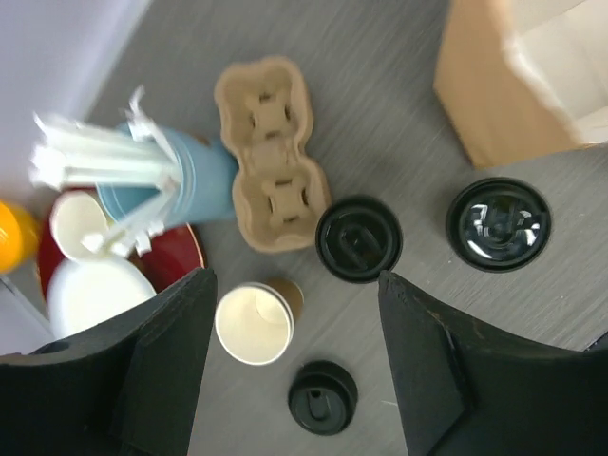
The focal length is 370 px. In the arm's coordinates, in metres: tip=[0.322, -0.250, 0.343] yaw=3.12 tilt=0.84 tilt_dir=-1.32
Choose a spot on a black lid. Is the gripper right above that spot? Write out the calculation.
Black lid: pixel (359, 241)
Where the gripper would land: (364, 232)
Gap right in the picture ≈ -0.005 m
Gap up in the picture ≈ -0.009 m
Picture right, in the arm's axes = (cos(yaw), sin(yaw)) = (cos(3.12), sin(3.12)) = (-1.000, 0.022)
Picture up, in the arm's axes = (-sin(yaw), cos(yaw)) = (-0.022, -1.000)
Move = gap right × picture right + gap up × picture up = -0.005 × (-1.000, 0.022) + (-0.009) × (-0.022, -1.000) = (0.005, 0.009) m
Target = tip + move = (0.322, -0.250) + (0.005, 0.009) = (0.327, -0.241) m
Distance to move = √(0.005² + 0.009²) = 0.010 m
Lined up (within 0.02 m)? 0.010 < 0.02, so yes
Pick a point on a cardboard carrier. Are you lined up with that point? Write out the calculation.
Cardboard carrier: pixel (522, 73)
Where the gripper would land: (364, 232)
Gap right in the picture ≈ 0.094 m
Gap up in the picture ≈ 0.090 m
Picture right, in the arm's axes = (cos(yaw), sin(yaw)) = (cos(3.12), sin(3.12)) = (-1.000, 0.022)
Picture up, in the arm's axes = (-sin(yaw), cos(yaw)) = (-0.022, -1.000)
Move = gap right × picture right + gap up × picture up = 0.094 × (-1.000, 0.022) + 0.090 × (-0.022, -1.000) = (-0.096, -0.088) m
Target = tip + move = (0.322, -0.250) + (-0.096, -0.088) = (0.226, -0.338) m
Distance to move = √((-0.096)² + (-0.088)²) = 0.130 m
Lined up (within 0.02 m)? 0.130 ≥ 0.02, so no
